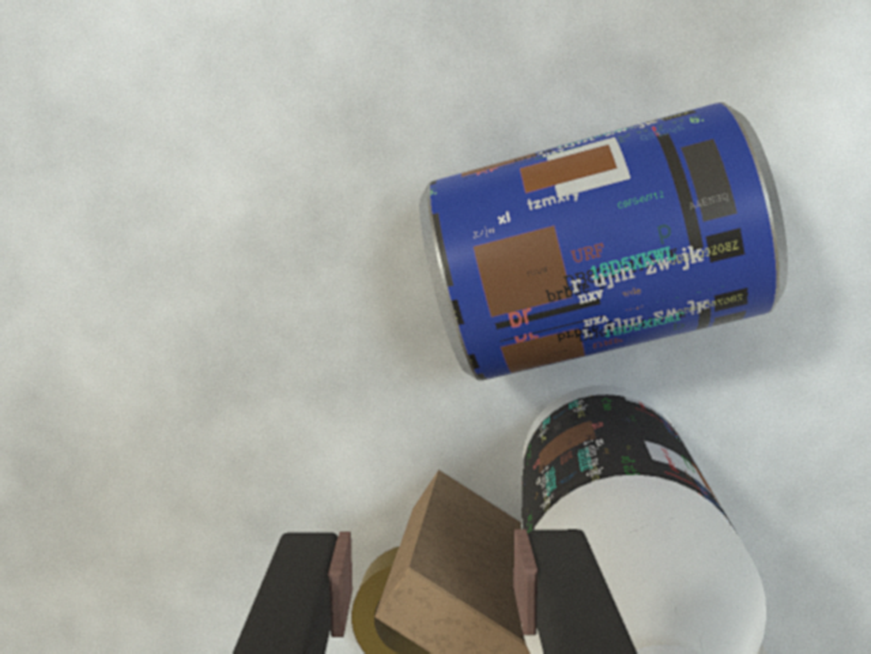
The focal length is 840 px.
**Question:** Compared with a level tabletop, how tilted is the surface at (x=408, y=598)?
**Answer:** About 0°.

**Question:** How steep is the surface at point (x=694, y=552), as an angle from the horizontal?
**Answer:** About 61°.

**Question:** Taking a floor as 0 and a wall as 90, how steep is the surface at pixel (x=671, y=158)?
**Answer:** About 40°.

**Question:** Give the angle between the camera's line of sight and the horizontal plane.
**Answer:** About 78°.

